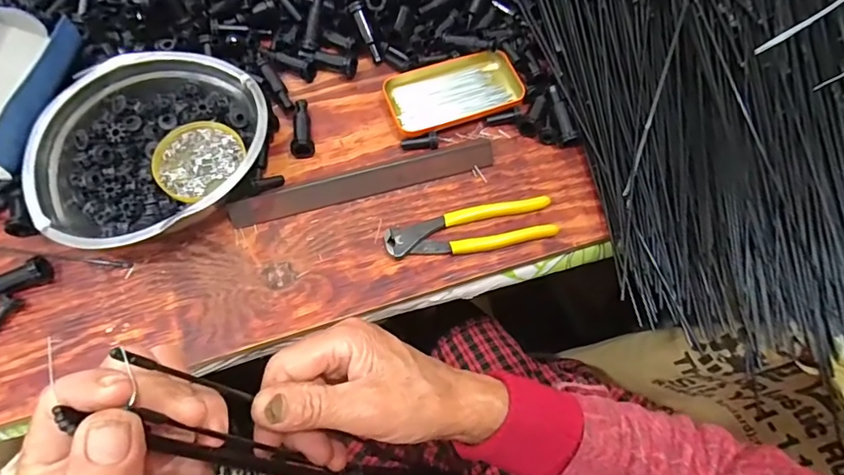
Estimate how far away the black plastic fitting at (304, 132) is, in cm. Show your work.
Edges: (302, 99), (302, 158)
Actual size across the view: about 6.2 cm
Apparent size = 158 - 99 = 59 px
Focal length: about 510 px
Depth = focal length * actual size / apparent size = 510 * 6.2 / 59 = 53.6 cm
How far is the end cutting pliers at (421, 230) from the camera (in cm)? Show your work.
Edges: (386, 250), (548, 196)
Actual size across the view: about 16.4 cm
Apparent size = sqrt((548 - 386)^2 + (250 - 196)^2) = 171 px
Depth = focal length * actual size / apparent size = 510 * 16.4 / 171 = 48.9 cm
